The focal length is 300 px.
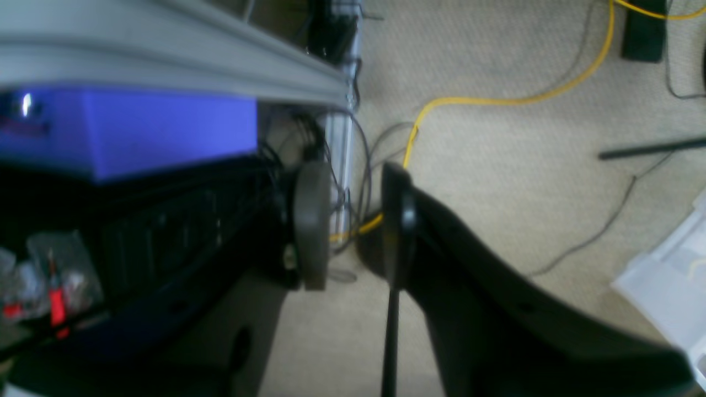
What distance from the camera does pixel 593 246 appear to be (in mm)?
644

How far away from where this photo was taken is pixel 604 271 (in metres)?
0.656

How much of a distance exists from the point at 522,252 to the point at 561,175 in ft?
0.605

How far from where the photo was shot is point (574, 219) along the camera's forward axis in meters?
0.634

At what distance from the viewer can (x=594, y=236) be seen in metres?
0.637

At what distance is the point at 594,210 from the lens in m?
0.623

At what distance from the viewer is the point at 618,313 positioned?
0.677 metres

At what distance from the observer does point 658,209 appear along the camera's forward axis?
60.2 cm

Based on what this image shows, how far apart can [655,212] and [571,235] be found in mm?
160

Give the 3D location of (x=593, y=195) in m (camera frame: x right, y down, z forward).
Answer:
(0.491, -0.007, 0.614)

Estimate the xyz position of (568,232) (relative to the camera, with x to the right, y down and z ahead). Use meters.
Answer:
(0.461, 0.073, 0.644)

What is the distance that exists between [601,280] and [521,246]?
0.628 feet

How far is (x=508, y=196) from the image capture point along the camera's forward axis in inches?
25.32

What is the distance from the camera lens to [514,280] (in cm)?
6.1

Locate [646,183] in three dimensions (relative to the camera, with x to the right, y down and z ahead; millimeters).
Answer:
(579, -31, 591)
